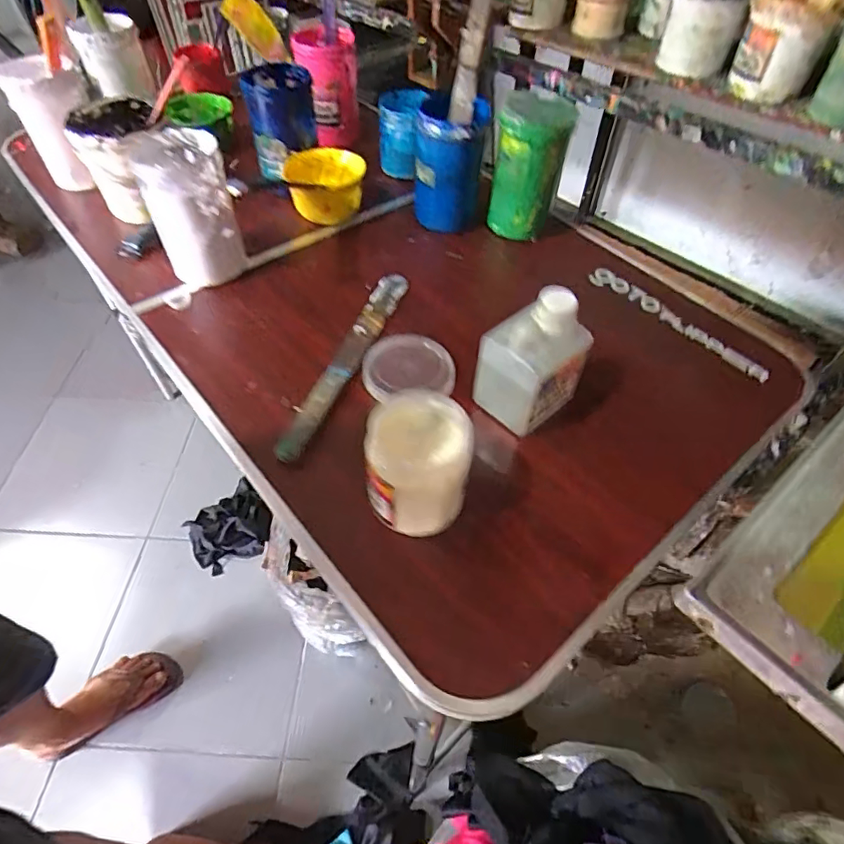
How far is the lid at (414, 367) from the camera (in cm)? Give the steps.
Edges: (361, 367), (455, 367)
Real span ≈ 10.3 cm
Span in the image = 455 − 361 = 94 px
Focal length ≈ 520 px
Distance = focal length × real span / span in the image = 520 × 10.3 / 94 = 57.0 cm
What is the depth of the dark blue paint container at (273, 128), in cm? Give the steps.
Edges: (253, 66), (279, 179)
Real span ≈ 16.7 cm
Span in the image = √((279 − 253)² + (179 − 66)²) = 116 px
Distance = focal length × real span / span in the image = 520 × 16.7 / 116 = 74.9 cm
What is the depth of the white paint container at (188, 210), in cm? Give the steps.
Edges: (165, 127), (218, 285)
Real span ≈ 20.3 cm
Span in the image = √((218 − 165)² + (285 − 127)²) = 167 px
Distance = focal length × real span / span in the image = 520 × 20.3 / 167 = 63.2 cm
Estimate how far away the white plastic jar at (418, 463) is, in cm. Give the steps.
Edges: (418, 390), (418, 537)
Real span ≈ 12.7 cm
Span in the image = 537 − 390 = 147 px
Distance = focal length × real span / span in the image = 520 × 12.7 / 147 = 44.9 cm
